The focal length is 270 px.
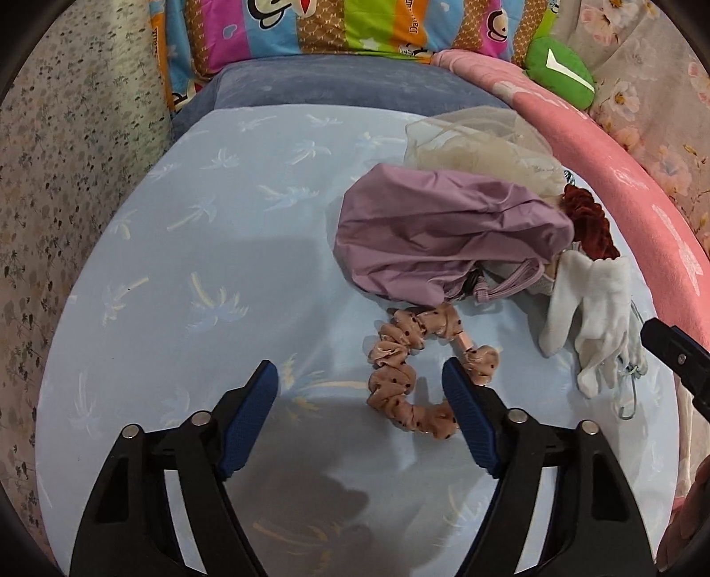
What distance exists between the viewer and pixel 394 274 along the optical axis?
15.1 centimetres

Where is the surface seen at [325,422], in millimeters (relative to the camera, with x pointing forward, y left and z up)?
(126, 18, -67)

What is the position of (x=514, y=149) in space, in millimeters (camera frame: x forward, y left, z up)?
(156, -111, 102)

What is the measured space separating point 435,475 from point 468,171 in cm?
18.5

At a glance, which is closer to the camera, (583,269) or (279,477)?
(279,477)

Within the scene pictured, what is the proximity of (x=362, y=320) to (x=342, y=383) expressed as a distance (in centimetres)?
3.9

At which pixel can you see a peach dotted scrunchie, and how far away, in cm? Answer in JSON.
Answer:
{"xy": [408, 377], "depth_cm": 13.7}

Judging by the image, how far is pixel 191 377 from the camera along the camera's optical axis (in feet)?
0.419

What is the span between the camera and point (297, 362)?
0.141 metres

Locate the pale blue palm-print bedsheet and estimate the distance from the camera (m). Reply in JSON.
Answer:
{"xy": [187, 275], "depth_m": 0.162}

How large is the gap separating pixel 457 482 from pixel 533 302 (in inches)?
5.57

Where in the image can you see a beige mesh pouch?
(479, 147)

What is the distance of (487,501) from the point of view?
0.349 ft

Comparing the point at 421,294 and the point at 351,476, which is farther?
the point at 421,294

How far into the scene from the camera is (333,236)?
19.0 centimetres

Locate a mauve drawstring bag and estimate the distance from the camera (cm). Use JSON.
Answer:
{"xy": [444, 235], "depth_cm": 13.7}

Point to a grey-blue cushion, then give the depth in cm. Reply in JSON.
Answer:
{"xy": [337, 84], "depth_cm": 39.2}

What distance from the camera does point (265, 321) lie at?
0.497 ft

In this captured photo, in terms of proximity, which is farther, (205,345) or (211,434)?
(205,345)

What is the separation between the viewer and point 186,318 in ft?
0.478

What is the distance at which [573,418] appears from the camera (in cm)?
13.2

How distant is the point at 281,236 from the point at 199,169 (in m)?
0.149
